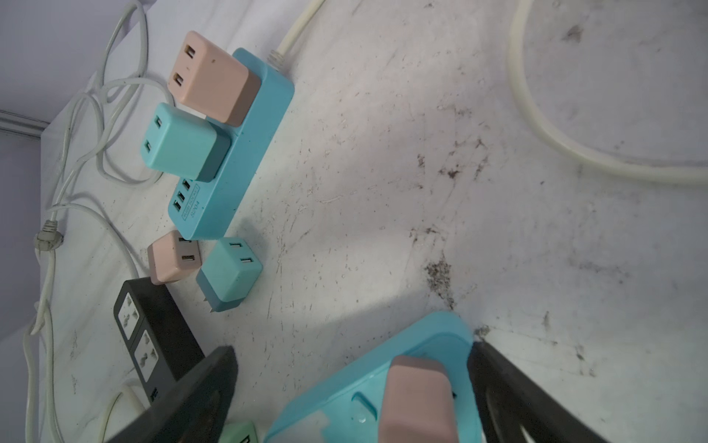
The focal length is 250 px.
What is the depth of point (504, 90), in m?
0.14
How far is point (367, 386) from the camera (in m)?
0.13
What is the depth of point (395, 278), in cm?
16.6
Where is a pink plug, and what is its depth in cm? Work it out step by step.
Pixel: (417, 395)
Endpoints: (383, 399), (454, 399)
Size in the image = 454 - 383 = 71 px
Physical size: about 2.7 cm
Depth = focal length * physical size / size in the image = 250 * 2.7 / 71 = 9.5 cm
